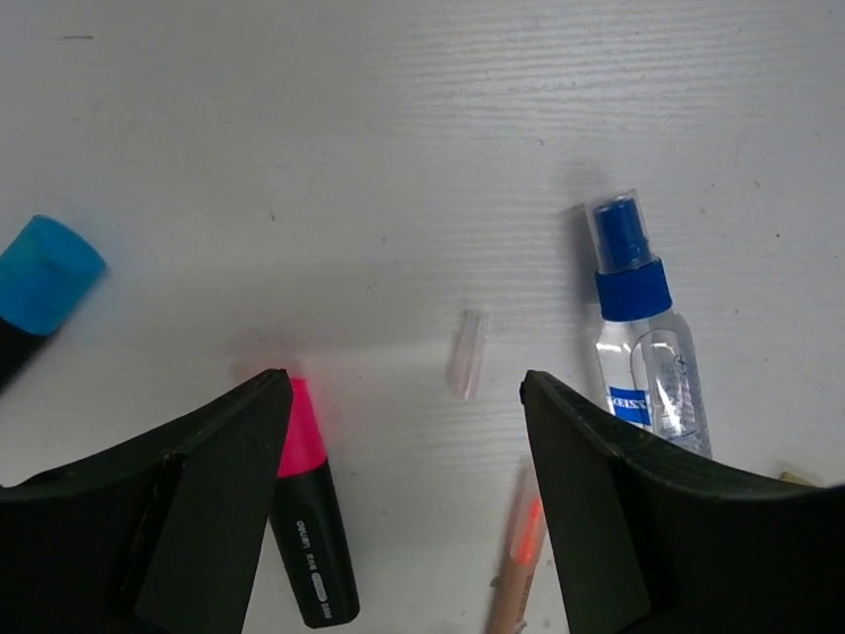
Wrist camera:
If the image were flipped top-to-bottom, would the pink-capped highlighter at x=306, y=522 lie to the left or right of the pen at x=530, y=531?

Left

Suppose the pink-capped highlighter at x=306, y=522 gets towed away from the pen at x=530, y=531. Which side of the pink-capped highlighter at x=306, y=522 is at the back, right or left?

Right

